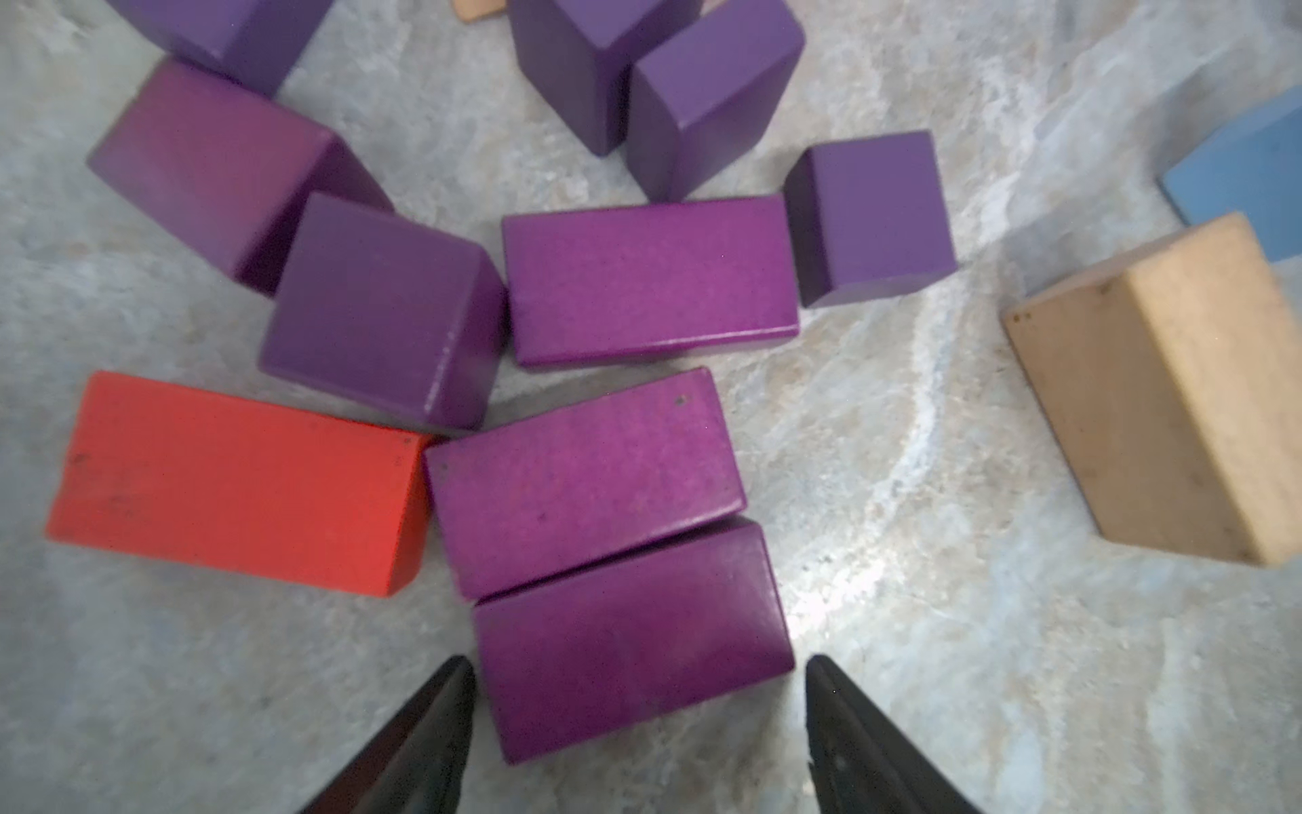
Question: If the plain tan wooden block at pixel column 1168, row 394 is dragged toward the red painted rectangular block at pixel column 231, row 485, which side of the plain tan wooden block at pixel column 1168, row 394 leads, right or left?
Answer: left

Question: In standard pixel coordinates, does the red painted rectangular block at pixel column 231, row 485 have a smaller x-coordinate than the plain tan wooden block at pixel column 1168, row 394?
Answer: yes

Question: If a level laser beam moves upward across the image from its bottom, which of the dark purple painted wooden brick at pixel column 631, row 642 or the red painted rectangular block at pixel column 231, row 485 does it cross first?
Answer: the dark purple painted wooden brick

